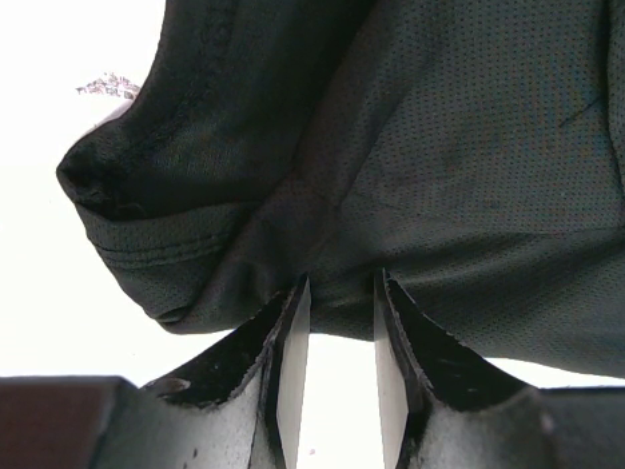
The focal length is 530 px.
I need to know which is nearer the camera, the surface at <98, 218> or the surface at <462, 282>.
surface at <98, 218>
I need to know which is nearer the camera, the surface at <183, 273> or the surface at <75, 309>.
surface at <183, 273>
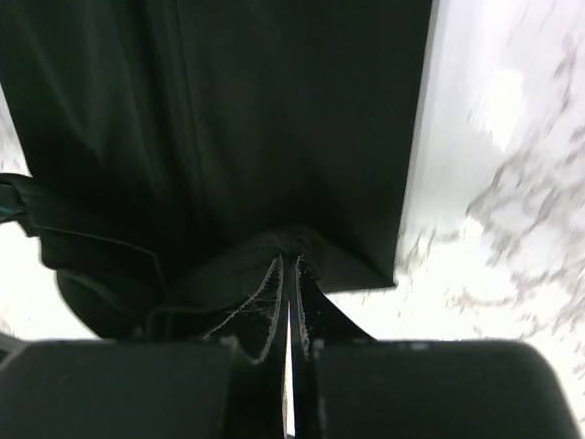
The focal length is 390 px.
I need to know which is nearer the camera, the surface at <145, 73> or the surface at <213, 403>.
surface at <213, 403>
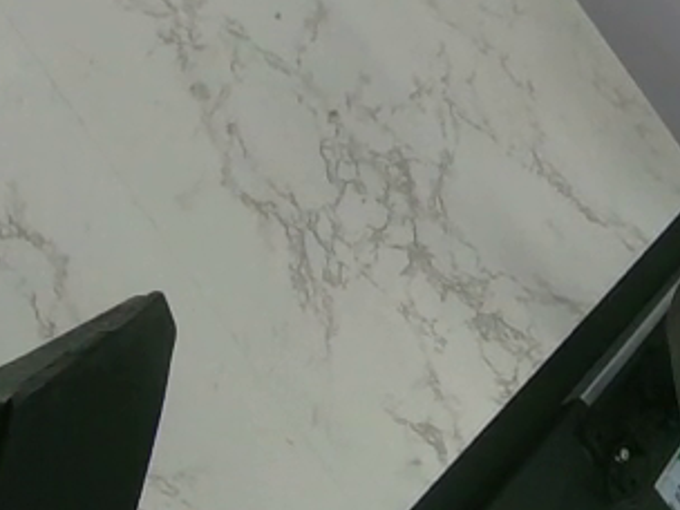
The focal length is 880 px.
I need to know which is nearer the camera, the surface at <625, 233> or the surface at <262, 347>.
surface at <262, 347>
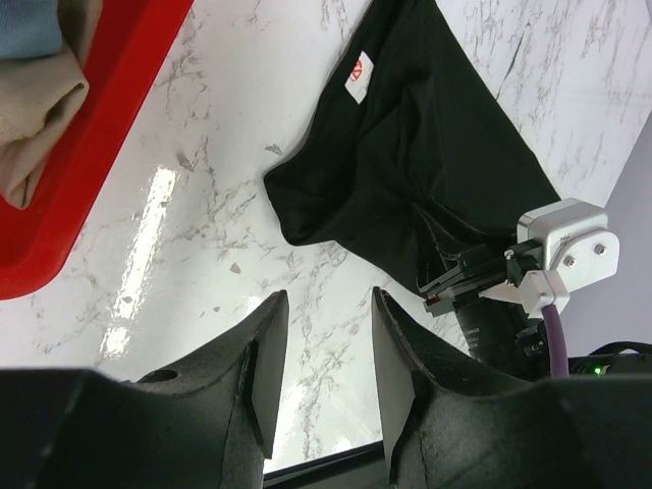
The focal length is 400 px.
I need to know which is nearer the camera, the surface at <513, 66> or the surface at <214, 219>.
surface at <214, 219>
